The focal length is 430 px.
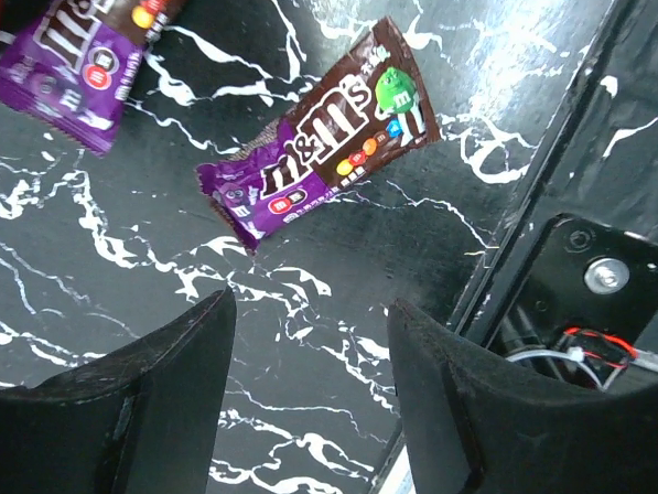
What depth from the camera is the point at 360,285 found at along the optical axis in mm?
250

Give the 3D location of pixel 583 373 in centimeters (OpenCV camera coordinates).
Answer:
(12.9, 6.4, 22.0)

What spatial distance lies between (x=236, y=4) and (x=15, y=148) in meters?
0.16

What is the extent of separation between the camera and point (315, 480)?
30.3 cm

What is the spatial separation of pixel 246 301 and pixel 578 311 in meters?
0.19

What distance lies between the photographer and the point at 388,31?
0.608 feet

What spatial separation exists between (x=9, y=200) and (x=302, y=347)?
0.20m

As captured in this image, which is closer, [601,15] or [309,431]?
[601,15]

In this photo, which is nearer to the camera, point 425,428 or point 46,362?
point 425,428

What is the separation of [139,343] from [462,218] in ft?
0.59

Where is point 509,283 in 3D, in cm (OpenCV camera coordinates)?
(9.9, 2.0, 24.0)

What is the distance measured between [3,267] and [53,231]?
5.1 centimetres

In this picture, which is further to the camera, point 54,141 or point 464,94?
point 54,141

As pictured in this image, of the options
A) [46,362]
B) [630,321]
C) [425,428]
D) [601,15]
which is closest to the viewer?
[425,428]

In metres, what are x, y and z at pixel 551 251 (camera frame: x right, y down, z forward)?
(0.117, 0.003, 0.229)

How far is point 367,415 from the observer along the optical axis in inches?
10.99

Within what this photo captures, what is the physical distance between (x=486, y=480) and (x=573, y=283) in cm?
19.9

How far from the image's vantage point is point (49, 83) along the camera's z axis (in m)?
0.21

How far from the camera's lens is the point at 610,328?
23.9cm

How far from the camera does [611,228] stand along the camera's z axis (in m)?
0.22

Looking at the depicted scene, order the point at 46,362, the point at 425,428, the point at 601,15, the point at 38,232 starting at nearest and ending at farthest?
1. the point at 425,428
2. the point at 601,15
3. the point at 38,232
4. the point at 46,362

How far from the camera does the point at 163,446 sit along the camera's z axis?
3.21 inches

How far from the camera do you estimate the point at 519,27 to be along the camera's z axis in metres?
0.20
